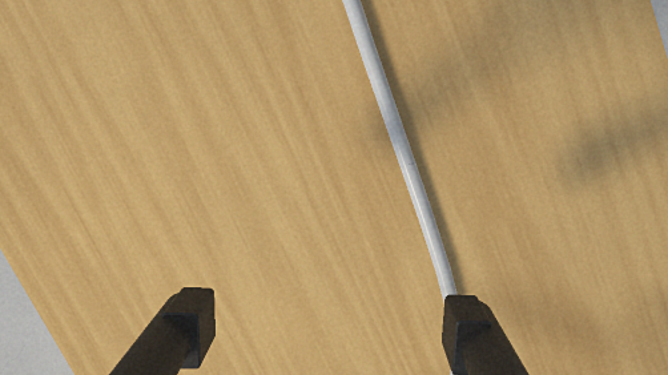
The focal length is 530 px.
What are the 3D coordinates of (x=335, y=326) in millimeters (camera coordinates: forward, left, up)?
(225, -1, -59)

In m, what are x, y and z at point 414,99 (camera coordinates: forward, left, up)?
(0.193, -0.029, 0.032)

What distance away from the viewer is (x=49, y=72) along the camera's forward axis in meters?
0.223

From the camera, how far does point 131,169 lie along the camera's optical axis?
0.227 m

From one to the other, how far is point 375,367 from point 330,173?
88 mm

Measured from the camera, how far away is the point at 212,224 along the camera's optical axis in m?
0.225

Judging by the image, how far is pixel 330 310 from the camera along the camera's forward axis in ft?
0.734

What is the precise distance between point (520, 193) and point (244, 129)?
109mm

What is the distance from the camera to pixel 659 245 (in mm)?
187

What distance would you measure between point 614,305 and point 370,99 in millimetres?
121

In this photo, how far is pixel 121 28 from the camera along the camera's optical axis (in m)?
0.211

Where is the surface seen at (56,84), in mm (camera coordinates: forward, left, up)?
(224, 115, 43)

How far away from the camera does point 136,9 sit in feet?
0.681

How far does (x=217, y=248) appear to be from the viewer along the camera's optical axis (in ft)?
0.747

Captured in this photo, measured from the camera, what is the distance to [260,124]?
0.209m
